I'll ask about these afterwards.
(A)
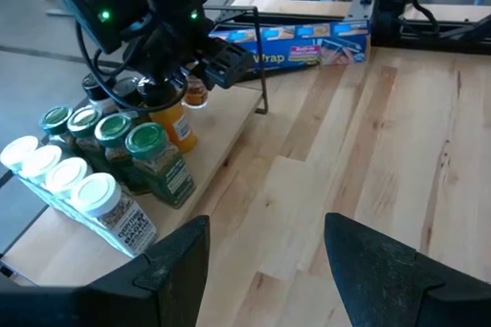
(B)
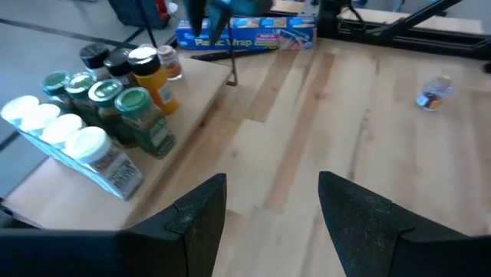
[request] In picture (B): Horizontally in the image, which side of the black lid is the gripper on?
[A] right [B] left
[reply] [A]
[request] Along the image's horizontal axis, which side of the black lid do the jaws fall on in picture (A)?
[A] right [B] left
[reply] [A]
